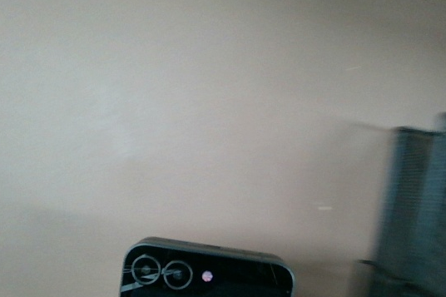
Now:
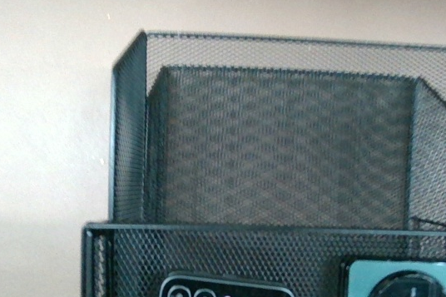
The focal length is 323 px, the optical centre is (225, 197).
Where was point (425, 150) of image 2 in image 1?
out of view
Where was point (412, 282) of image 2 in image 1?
out of view
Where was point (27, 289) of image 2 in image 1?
out of view
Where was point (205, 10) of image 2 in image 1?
[445, 76]
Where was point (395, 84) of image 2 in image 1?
out of view
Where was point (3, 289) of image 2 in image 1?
out of view
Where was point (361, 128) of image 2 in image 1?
out of view
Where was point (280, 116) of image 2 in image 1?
out of view
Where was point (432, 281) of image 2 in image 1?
out of view
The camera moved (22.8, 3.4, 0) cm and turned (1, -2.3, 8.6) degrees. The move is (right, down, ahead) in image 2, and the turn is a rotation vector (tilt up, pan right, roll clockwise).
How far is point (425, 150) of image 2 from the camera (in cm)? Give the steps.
In image 1: out of view, so can't triangulate
Depth by eye ≈ 28.8 cm
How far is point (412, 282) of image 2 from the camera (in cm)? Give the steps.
In image 1: out of view, so can't triangulate
Depth by eye ≈ 17.2 cm
